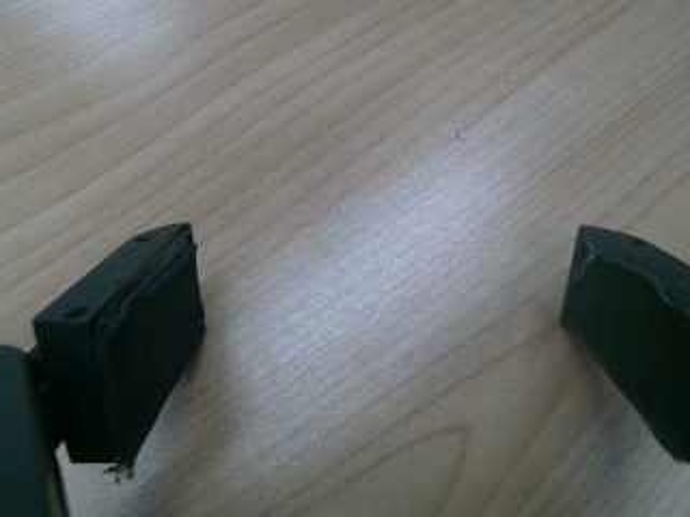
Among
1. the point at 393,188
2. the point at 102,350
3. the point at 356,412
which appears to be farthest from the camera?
the point at 393,188

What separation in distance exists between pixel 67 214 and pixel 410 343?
8.8cm

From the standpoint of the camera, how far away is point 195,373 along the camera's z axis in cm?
9.9

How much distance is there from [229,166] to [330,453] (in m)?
0.073

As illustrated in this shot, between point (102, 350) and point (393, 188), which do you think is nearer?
point (102, 350)

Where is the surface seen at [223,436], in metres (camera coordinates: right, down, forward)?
(-0.024, 0.036, 0.094)

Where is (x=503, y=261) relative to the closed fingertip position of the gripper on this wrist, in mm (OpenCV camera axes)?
(31, 5, 2)

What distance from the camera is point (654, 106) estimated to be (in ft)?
0.424

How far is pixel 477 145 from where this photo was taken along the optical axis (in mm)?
124

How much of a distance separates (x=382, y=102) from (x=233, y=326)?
0.239 ft

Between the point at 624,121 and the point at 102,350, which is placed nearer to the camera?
the point at 102,350

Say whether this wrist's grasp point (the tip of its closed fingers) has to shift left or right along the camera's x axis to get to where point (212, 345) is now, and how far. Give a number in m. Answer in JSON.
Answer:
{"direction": "left", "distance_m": 0.035}

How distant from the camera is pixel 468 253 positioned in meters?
0.110

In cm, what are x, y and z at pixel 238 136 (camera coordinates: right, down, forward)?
(-2.8, -3.2, 12.4)

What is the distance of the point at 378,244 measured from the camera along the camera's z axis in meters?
0.111

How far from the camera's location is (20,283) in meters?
0.107

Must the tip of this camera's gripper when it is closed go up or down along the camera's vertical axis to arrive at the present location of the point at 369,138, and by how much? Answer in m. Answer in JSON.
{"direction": "up", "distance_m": 0.027}

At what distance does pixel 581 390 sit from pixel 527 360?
0.040 ft

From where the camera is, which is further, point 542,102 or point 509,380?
point 542,102

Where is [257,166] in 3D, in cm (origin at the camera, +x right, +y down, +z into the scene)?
(-2.2, -2.3, 12.0)

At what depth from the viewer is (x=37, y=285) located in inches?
4.21

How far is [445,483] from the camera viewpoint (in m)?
0.090

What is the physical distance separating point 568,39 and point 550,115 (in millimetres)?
31

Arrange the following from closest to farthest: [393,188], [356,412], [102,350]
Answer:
[102,350] → [356,412] → [393,188]

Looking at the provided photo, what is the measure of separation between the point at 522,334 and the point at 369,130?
2.56 inches

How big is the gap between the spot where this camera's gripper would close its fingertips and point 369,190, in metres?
0.016

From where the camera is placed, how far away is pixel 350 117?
12.7 cm
